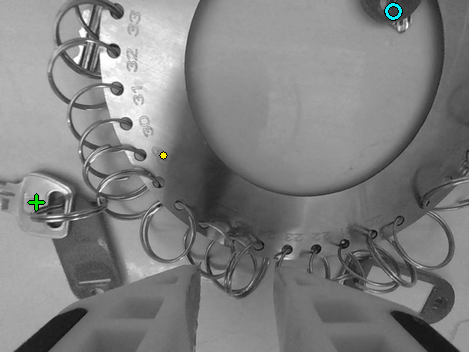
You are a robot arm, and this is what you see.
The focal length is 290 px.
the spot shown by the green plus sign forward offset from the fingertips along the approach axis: 2.3 cm
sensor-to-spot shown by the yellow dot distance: 10.5 cm
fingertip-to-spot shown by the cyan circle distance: 10.2 cm
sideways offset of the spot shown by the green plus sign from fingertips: Left: 7.6 cm
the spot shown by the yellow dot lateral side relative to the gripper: Left
